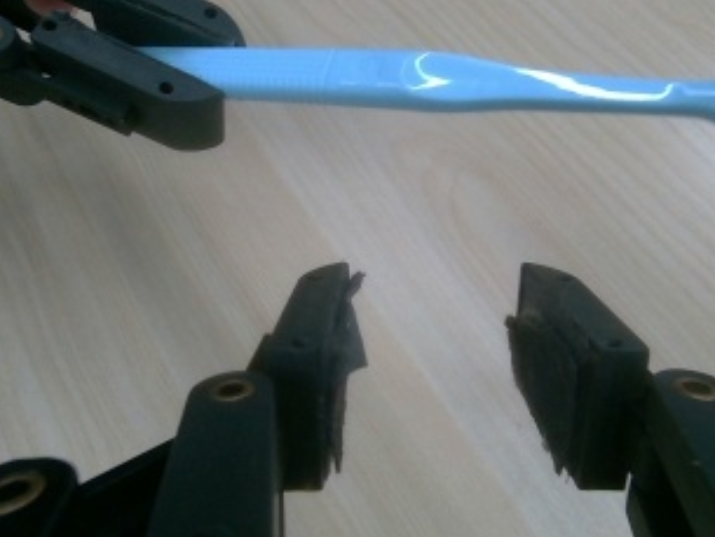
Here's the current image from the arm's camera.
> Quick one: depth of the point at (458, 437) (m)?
0.187 m
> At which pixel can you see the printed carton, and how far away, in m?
no printed carton in view
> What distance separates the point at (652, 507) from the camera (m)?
0.064 m
